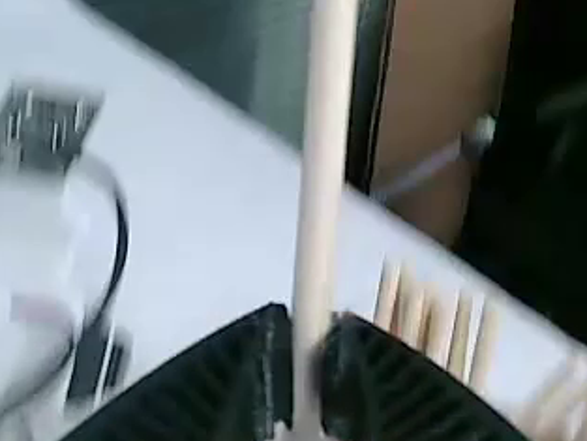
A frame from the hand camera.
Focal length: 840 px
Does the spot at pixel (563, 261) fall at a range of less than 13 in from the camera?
no
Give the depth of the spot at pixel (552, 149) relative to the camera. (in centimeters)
74 cm
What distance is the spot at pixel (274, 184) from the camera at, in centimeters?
58 cm
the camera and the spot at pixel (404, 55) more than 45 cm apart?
yes
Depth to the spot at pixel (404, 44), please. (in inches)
43 in
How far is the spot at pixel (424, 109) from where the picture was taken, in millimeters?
1193 mm
